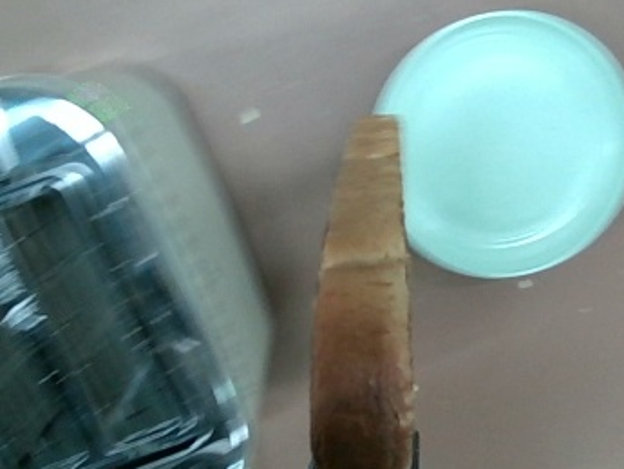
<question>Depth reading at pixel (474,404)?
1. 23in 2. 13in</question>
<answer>1</answer>
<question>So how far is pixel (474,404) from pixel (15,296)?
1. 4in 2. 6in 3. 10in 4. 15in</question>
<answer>4</answer>
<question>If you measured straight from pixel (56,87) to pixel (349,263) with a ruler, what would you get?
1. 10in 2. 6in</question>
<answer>1</answer>
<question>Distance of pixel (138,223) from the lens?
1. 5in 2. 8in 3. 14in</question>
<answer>3</answer>
